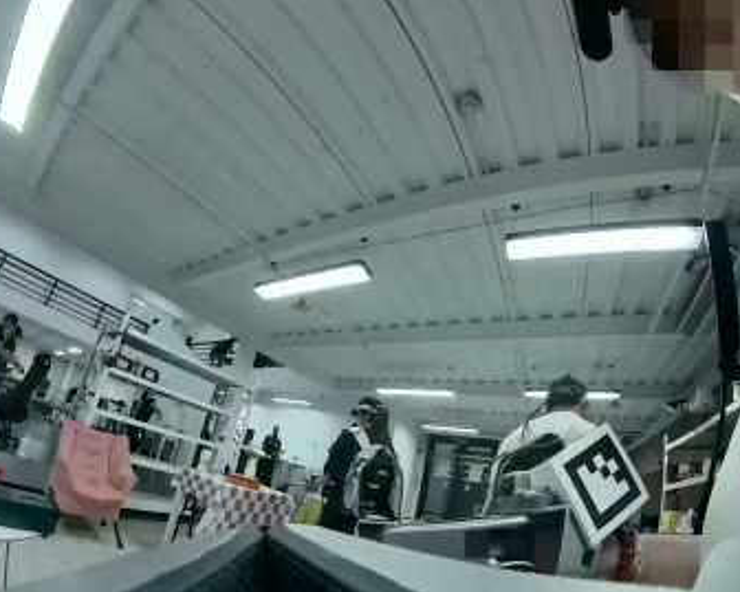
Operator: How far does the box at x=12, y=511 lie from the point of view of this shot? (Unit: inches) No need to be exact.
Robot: ~16 inches
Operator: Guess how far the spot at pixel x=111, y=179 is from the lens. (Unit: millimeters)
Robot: ~2414 millimeters
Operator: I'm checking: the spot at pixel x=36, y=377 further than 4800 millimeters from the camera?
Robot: No
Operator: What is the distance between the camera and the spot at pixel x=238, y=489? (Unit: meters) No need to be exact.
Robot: ~2.04 meters
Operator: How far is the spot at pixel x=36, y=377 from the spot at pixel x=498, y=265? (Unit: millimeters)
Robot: ~4786 millimeters
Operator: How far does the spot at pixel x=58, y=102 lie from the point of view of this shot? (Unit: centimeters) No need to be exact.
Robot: ~147 centimeters
